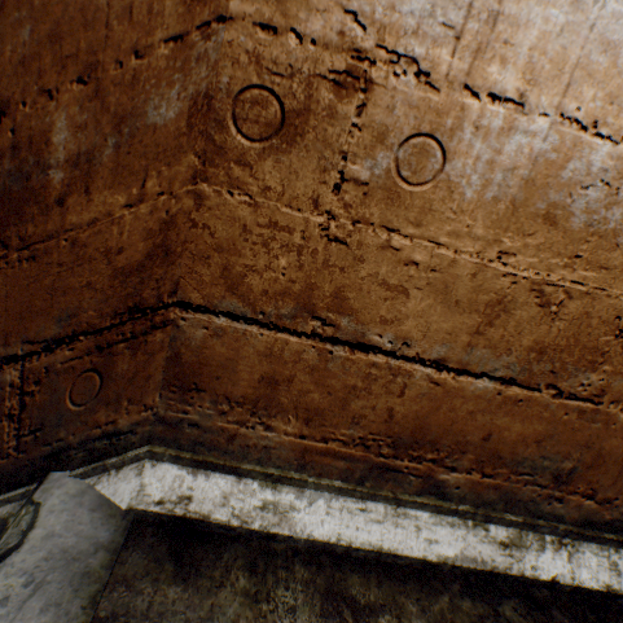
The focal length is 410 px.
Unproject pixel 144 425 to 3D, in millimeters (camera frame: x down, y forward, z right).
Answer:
(316, 1174, -471)

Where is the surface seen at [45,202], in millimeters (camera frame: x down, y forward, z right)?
(-253, 921, -612)

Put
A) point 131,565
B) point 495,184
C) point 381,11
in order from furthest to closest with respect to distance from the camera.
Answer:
point 131,565 > point 495,184 > point 381,11

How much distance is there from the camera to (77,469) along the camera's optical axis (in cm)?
122

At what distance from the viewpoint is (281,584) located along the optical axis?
3.72ft

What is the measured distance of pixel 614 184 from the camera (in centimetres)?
97

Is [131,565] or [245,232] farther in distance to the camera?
[131,565]

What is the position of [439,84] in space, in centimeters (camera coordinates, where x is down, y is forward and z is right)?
(-49, 87, 27)

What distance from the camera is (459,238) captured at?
1006 mm

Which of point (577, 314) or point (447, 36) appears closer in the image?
point (447, 36)

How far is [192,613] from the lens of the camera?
1.01m

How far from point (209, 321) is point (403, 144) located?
2.08 ft

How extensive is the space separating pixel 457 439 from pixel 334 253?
0.68 meters

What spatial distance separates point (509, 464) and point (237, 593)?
84cm

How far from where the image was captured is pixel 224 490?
122 cm

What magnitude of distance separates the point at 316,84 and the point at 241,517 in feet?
3.75

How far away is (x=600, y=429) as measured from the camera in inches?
49.4

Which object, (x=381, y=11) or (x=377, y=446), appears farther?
(x=377, y=446)

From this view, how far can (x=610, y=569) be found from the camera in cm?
140

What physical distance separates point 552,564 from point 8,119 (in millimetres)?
1911

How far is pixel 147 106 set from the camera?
0.85 metres

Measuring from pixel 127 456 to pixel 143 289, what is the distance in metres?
0.51

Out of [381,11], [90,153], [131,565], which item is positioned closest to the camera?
[381,11]
